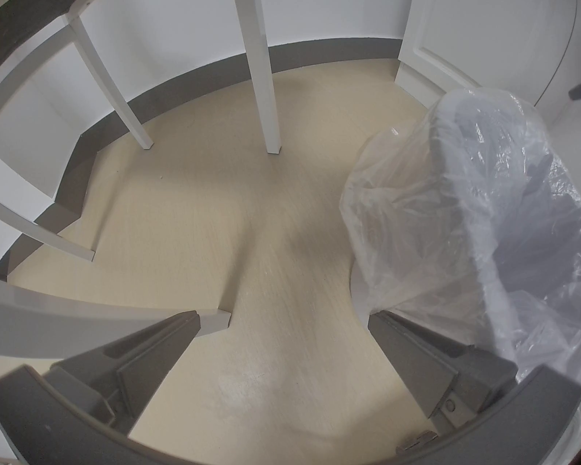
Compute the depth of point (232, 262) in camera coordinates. The camera is 0.293 m from point (232, 262).
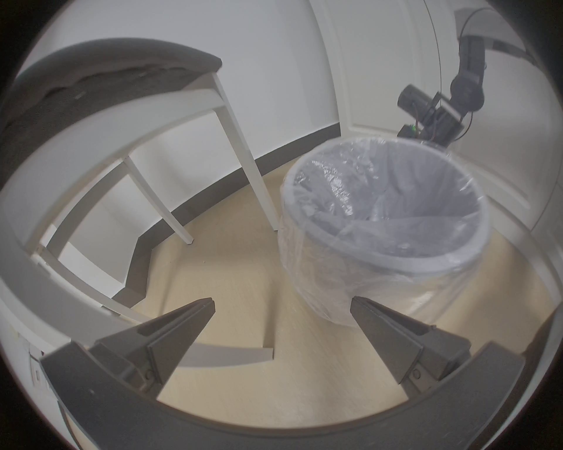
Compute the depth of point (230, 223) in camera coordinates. The camera is 0.555 m from point (230, 223).
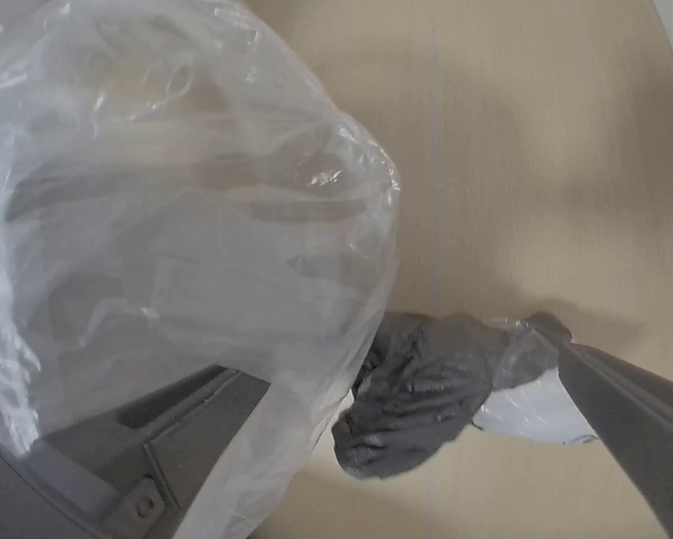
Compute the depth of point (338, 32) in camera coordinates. The camera is 0.292 m from point (338, 32).
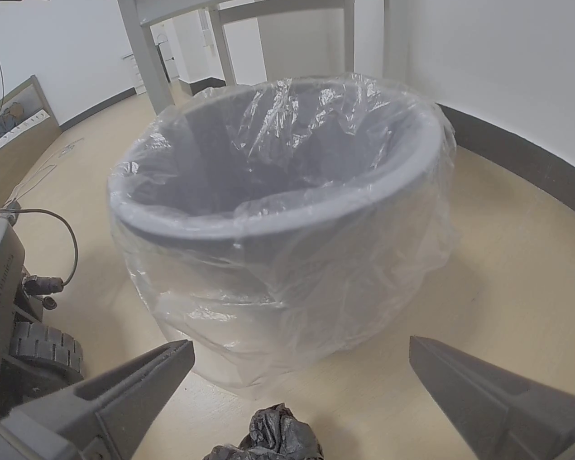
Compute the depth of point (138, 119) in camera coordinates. The camera is 1.229 m from point (138, 119).
